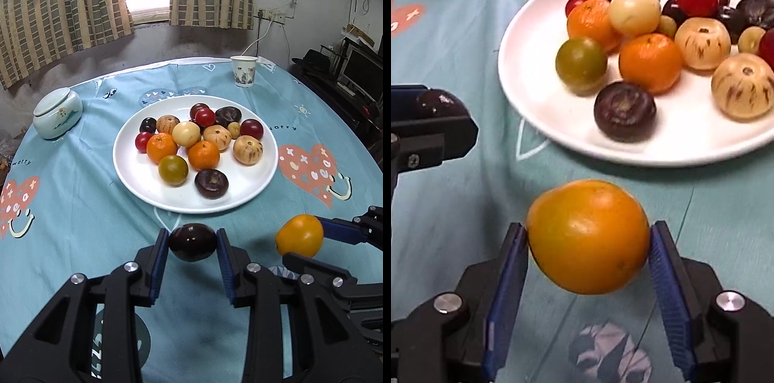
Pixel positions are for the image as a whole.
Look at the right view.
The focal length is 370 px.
[request] Give me the width of the orange fruit near (588, 236), please.
A. 10.4 cm B. 3.8 cm C. 6.2 cm D. 2.3 cm
[reply] B.
